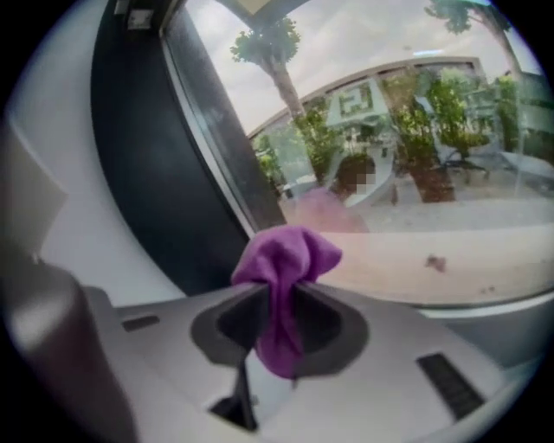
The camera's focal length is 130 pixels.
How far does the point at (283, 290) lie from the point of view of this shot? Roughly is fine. The point at (283, 290) appears at a camera distance of 10 centimetres.
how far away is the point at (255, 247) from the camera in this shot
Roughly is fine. The camera sees the point at (255, 247) at a depth of 11 centimetres.
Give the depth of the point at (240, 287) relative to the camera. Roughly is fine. From where the picture was taken, the point at (240, 287) is about 9 centimetres away.
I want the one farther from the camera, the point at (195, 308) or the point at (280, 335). Measured from the camera, the farther of the point at (195, 308) and the point at (280, 335) is the point at (280, 335).
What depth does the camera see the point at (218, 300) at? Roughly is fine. The distance between the lens and the point at (218, 300) is 7 centimetres.
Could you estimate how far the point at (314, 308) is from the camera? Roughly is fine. From the viewpoint of this photo, the point at (314, 308) is 8 centimetres away.
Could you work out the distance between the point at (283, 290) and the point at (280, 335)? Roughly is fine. In the real scene, the point at (283, 290) and the point at (280, 335) are separated by 5 centimetres, point to point.
